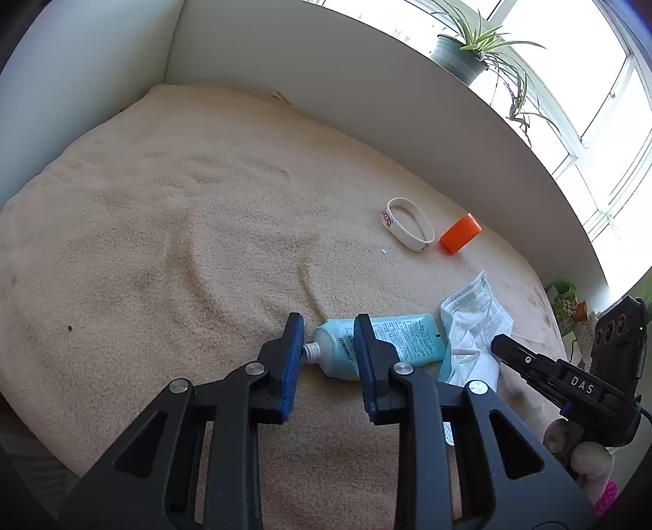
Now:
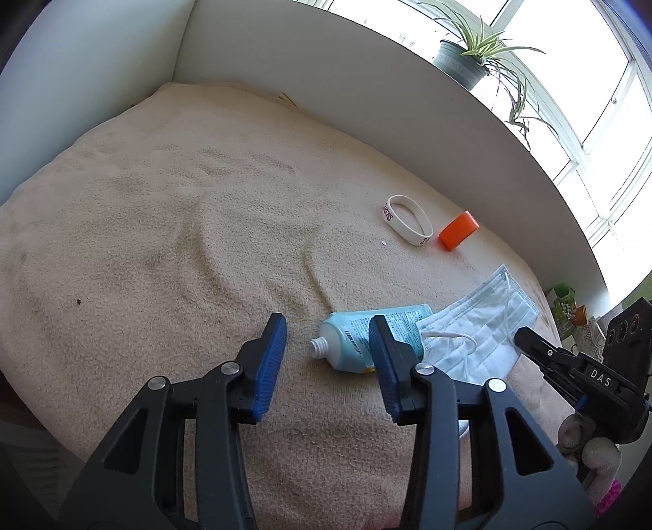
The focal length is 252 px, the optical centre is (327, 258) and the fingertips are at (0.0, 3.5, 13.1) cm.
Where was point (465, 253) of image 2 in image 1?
[468, 257]
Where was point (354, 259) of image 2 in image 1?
[353, 271]
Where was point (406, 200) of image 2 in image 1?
[406, 203]
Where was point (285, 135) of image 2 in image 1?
[279, 137]
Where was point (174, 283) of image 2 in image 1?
[165, 306]
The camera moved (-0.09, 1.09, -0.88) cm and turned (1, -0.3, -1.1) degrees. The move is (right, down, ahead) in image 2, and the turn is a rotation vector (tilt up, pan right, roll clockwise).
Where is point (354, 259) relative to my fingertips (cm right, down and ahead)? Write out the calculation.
Same point in image 1: (353, 271)
Lens distortion: small
With the camera's turn undone = (353, 271) rotated by (-1, 0.3, 1.1) degrees = (354, 276)
Parallax in y = 276 - 259 = 17 px
Pixels from centre = 276 - 258 = 18 px
Depth = (focal length * move down - pixels from centre * move ahead) / parallax = (252 * 1.09 - 18 * (-0.88)) / 17 = (274.68 - (-15.84)) / 17 = 290.52 / 17 = 17.1 cm
Right of the camera = (x - centre x) * depth / focal length = (354 - 327) * 17.1 / 252 = 1.8 cm
Down from the camera = (y - centre y) * depth / focal length = (259 - 258) * 17.1 / 252 = 0.1 cm
Offset = (right, down, depth) - fingertips = (1.8, 0.1, 17.1) - (0.0, 3.5, 13.1) = (1.8, -3.4, 4.0) cm
Would the fingertips close on that exact spot? no
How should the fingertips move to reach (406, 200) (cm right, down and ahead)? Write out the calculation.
Same point in image 1: (406, 203)
Lens distortion: small
With the camera's turn undone = (406, 203) rotated by (-1, 0.3, 1.1) degrees = (408, 209)
Parallax in y = 209 - 200 = 9 px, too small to triangulate
Depth ~ 26.8 cm
Right of the camera ~ 8.9 cm
Down from the camera ~ -6.5 cm
Offset = (right, down, depth) - fingertips = (8.9, -6.5, 26.8) - (0.0, 3.5, 13.1) = (8.9, -10.0, 13.7) cm
Would the fingertips close on that exact spot? no
